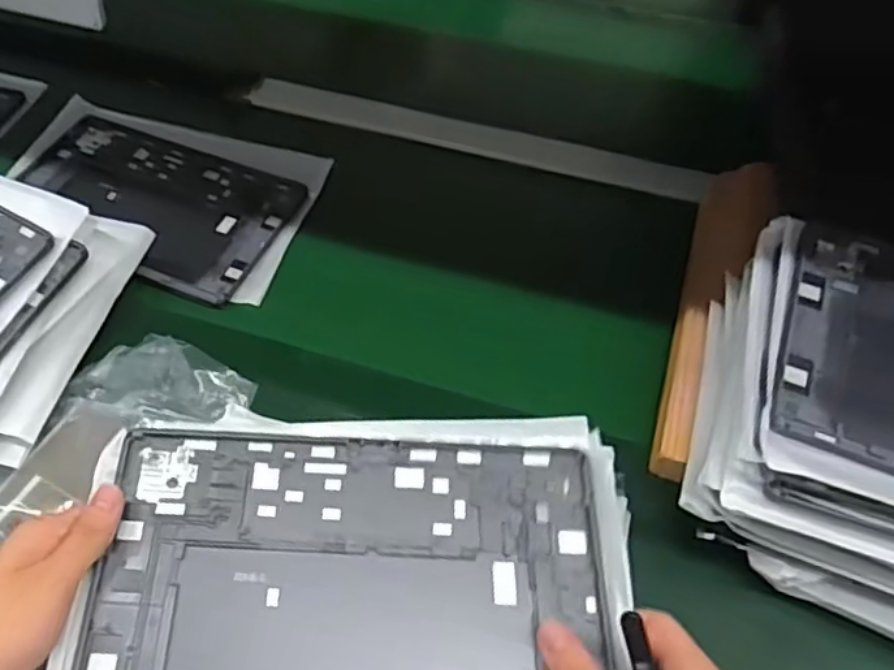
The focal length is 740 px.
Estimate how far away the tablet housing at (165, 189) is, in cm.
68.3
